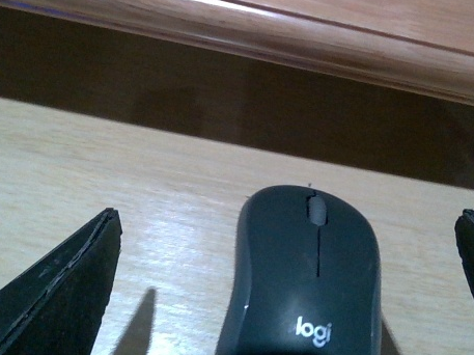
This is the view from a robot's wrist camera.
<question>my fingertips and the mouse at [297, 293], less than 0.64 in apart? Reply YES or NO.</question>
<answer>NO</answer>
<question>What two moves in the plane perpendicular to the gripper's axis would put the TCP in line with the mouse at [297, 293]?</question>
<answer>right: 0.2 in; down: 1.4 in</answer>
